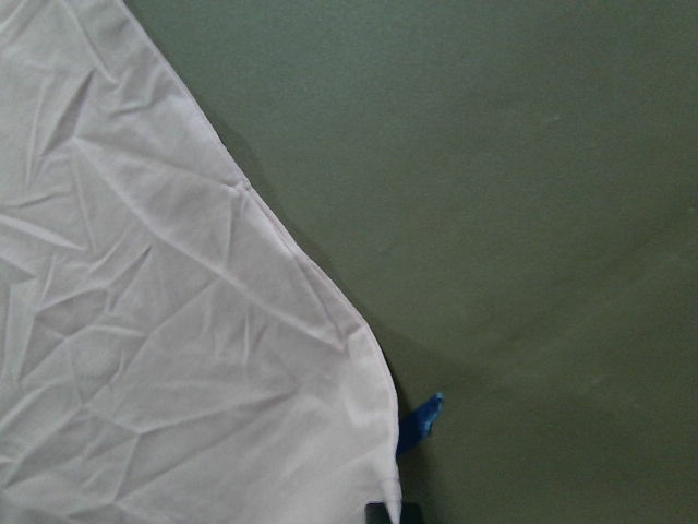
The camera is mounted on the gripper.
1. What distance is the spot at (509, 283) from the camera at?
0.177 m
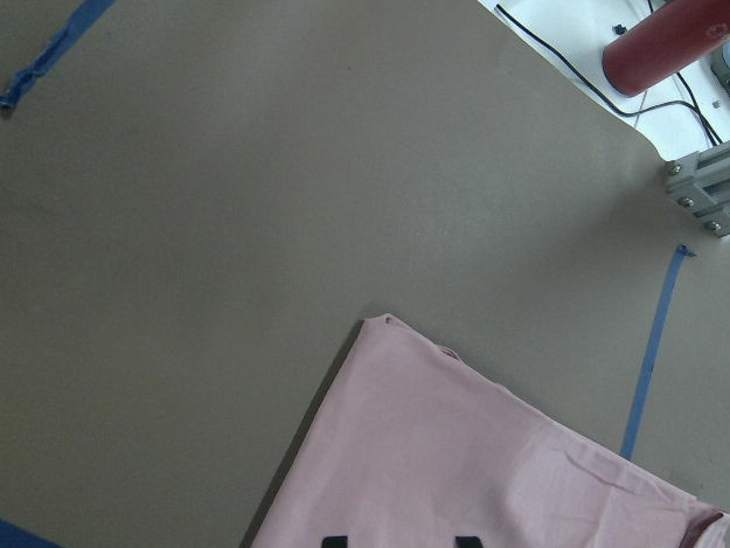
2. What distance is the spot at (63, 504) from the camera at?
0.222 m
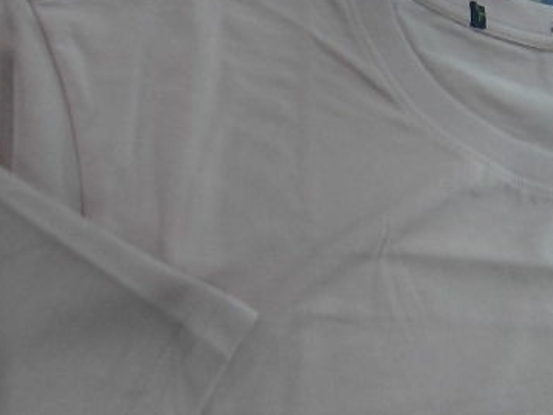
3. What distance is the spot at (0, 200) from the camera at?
0.218 m
